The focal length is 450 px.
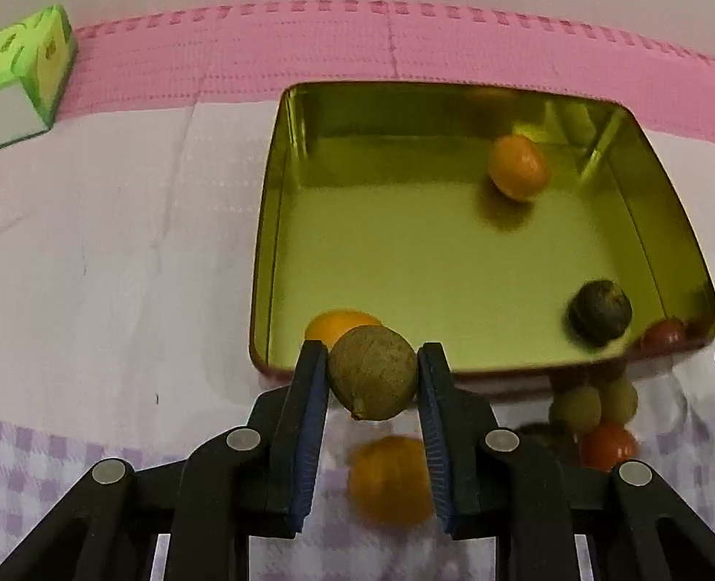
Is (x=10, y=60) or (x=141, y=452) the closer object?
(x=141, y=452)

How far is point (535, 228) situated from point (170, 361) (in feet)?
0.735

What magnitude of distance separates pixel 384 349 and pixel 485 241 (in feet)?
0.538

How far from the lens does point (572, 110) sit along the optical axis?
0.258 metres

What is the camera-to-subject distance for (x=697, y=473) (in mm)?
186

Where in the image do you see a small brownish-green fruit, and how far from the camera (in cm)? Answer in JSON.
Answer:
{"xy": [372, 380], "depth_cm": 11.0}

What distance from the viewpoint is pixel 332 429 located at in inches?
8.14

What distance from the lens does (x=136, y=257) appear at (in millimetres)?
245

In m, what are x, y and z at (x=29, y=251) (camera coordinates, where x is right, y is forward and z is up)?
(-0.223, 0.245, 0.019)

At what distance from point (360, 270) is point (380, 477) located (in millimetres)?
114

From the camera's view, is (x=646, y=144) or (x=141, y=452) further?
(x=646, y=144)

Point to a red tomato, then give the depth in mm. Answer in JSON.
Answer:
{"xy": [608, 448], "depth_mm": 177}

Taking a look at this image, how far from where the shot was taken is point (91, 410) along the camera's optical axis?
8.00 inches

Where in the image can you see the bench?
[5, 459]

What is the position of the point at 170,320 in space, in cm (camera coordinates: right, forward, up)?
(-10.1, 22.8, -1.8)

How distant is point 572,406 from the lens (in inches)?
7.65

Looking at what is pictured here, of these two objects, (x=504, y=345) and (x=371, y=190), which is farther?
(x=371, y=190)

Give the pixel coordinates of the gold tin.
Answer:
(274, 211)

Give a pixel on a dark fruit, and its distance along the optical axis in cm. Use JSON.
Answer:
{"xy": [601, 311], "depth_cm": 21.3}

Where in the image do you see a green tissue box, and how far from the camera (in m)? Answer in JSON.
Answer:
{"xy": [14, 78], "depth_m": 0.244}

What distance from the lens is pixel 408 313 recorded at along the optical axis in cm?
23.4

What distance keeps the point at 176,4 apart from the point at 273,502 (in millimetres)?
471

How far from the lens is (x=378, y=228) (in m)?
0.258
